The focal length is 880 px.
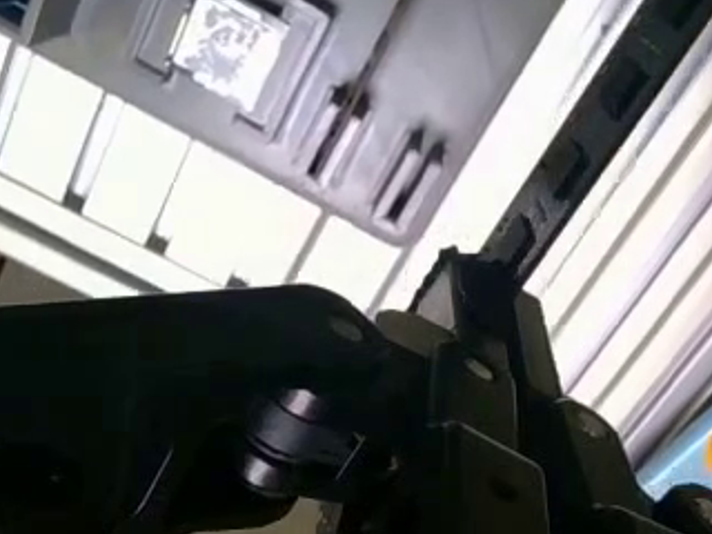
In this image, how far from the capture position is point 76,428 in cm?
7.9

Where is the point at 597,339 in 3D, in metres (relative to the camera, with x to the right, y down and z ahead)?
(0.113, 0.034, 0.403)

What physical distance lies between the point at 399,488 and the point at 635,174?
30.5cm

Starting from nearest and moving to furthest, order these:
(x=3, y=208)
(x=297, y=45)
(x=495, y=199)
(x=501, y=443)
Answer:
(x=501, y=443) → (x=297, y=45) → (x=495, y=199) → (x=3, y=208)

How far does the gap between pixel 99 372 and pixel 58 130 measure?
0.330 m

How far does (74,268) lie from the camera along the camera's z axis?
16.44 inches

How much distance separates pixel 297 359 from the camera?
10.1cm

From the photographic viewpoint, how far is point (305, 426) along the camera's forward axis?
0.341ft

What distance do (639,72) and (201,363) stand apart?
0.093 meters

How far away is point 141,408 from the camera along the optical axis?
0.279 feet

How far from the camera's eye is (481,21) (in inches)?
13.80

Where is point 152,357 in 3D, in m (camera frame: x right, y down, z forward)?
(-0.020, 0.009, 0.091)

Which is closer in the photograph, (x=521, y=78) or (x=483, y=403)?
(x=483, y=403)

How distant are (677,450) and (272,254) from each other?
0.676ft

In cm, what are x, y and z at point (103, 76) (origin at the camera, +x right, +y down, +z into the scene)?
(-10.0, -7.5, 37.6)

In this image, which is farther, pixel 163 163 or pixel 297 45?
pixel 163 163

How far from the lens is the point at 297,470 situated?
104 mm

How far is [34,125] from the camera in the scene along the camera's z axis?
0.394 m

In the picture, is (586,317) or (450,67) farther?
(586,317)

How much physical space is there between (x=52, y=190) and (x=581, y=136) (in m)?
0.303

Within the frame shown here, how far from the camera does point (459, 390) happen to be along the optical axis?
0.353 feet

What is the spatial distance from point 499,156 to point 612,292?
0.082m

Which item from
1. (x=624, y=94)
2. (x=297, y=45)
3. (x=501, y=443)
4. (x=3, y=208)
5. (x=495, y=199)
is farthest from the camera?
(x=3, y=208)
